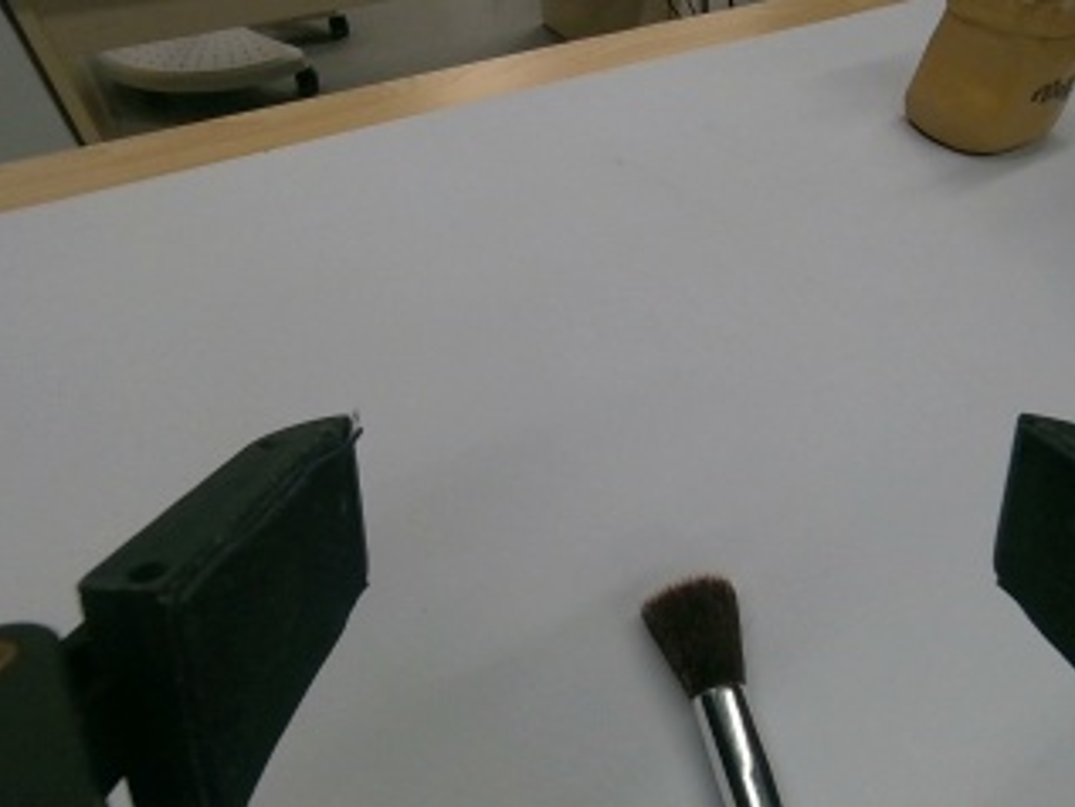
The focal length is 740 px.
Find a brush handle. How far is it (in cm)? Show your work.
Location: (720, 706)
Endpoints: (710, 762), (762, 745)
Apparent size = √((762 − 710)² + (762 − 745)²) = 55 px
Physical size ≈ 1.3 cm
Distance = focal length × physical size ÷ apparent size = 740 × 1.3 ÷ 55 = 17.5 cm
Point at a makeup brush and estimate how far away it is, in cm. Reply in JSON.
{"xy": [690, 615], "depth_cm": 19.7}
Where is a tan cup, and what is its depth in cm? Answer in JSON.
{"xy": [1005, 55], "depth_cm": 35.2}
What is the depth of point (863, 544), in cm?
22.2
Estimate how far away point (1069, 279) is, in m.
0.315
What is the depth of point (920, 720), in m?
0.186
